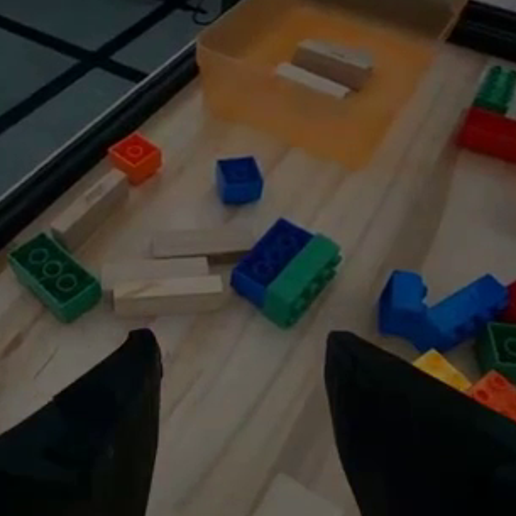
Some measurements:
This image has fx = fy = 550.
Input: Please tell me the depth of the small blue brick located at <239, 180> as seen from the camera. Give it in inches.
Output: Around 17.1 in
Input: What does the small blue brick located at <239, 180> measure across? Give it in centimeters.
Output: Around 3.7 cm
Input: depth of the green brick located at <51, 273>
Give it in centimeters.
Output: Around 38.1 cm
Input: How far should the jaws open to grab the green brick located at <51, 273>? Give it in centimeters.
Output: Around 3.5 cm
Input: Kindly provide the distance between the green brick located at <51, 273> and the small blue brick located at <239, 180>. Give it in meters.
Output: Around 0.162 m
